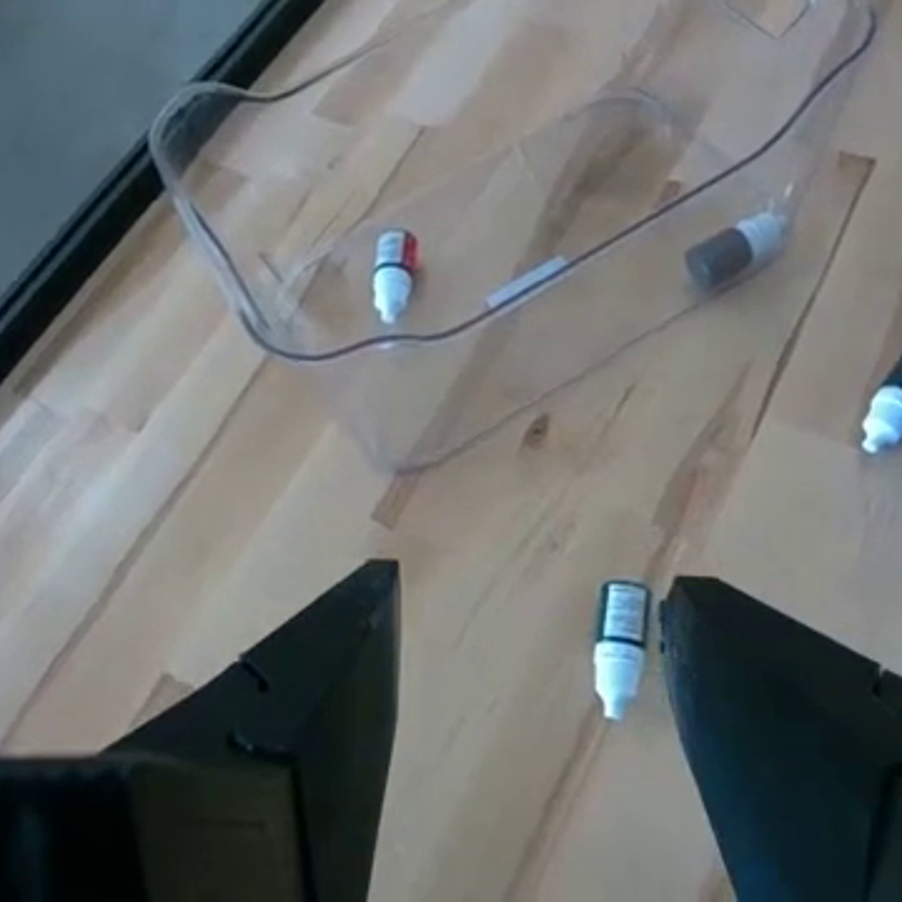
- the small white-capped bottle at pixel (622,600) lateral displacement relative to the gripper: Right: 5 cm
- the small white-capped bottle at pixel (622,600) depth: 30 cm
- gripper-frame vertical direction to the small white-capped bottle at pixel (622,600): Down
